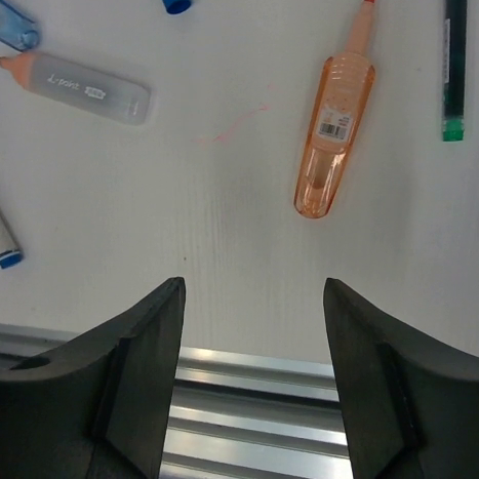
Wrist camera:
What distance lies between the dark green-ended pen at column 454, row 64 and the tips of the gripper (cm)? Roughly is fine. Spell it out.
Fifteen centimetres
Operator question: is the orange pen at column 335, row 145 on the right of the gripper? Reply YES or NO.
YES
